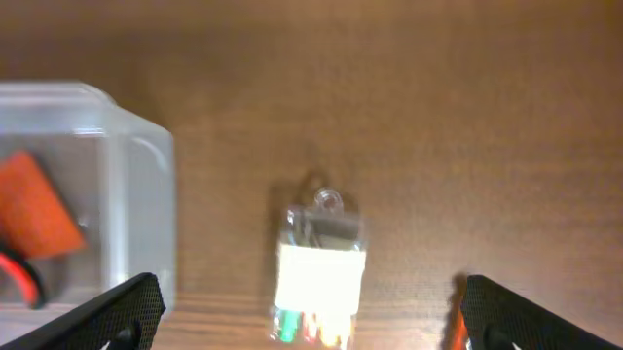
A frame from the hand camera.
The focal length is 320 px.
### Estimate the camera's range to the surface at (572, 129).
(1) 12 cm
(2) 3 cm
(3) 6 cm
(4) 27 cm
4

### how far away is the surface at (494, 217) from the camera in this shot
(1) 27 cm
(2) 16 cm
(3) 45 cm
1

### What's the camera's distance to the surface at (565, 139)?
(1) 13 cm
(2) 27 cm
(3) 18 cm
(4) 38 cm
2

